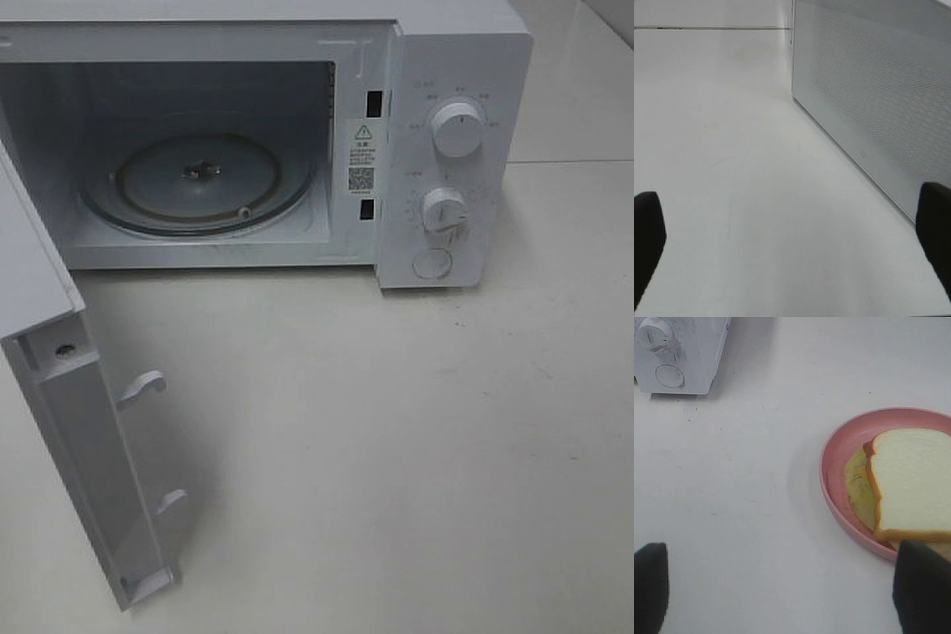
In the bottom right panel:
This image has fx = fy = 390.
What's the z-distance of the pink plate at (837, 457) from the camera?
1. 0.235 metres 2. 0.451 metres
2.
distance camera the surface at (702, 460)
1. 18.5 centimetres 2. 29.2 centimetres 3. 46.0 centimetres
3.
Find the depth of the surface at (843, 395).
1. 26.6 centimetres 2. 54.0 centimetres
2.
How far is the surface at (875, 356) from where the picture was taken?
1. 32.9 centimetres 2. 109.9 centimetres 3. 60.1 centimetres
3.
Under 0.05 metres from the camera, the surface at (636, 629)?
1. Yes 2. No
2.
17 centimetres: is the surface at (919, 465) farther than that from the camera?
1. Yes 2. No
1.
